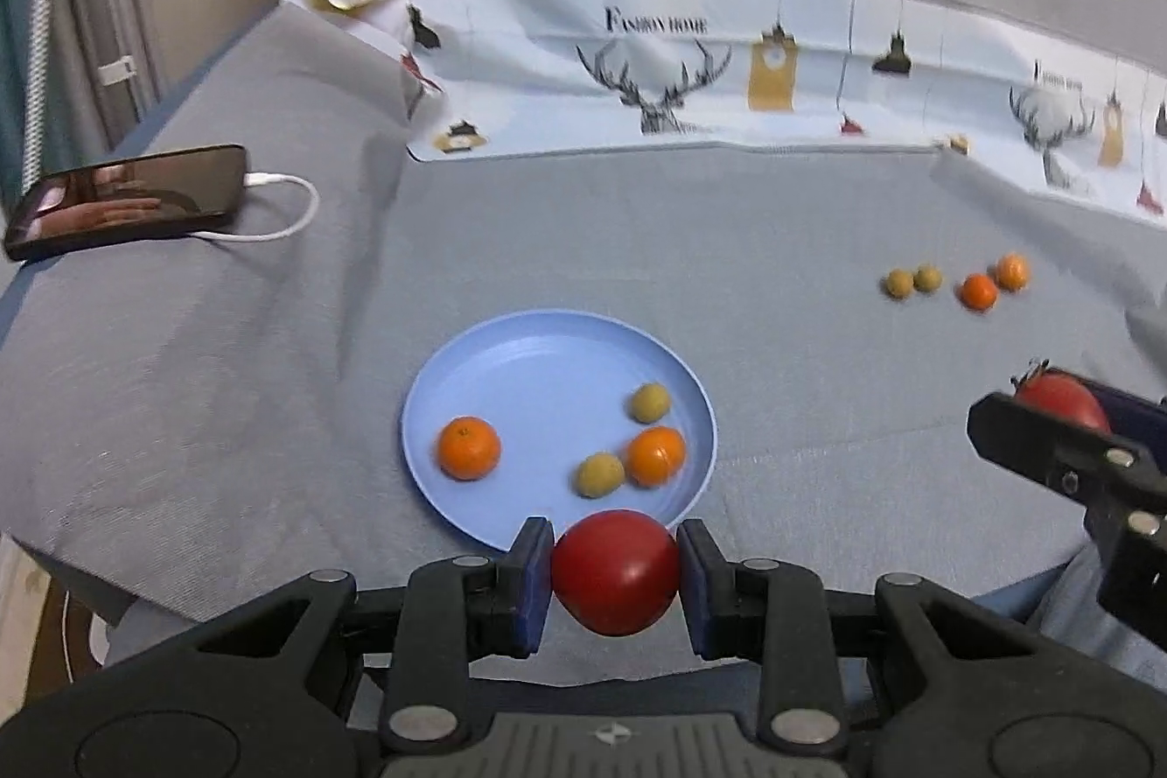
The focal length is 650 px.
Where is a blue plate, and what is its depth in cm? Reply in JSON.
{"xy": [551, 378], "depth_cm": 45.9}
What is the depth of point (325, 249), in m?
0.411
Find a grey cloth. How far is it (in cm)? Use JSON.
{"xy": [182, 421], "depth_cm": 25.5}
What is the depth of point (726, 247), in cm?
59.7
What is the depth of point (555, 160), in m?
0.673
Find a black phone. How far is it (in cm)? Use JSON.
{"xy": [178, 192], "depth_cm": 30.5}
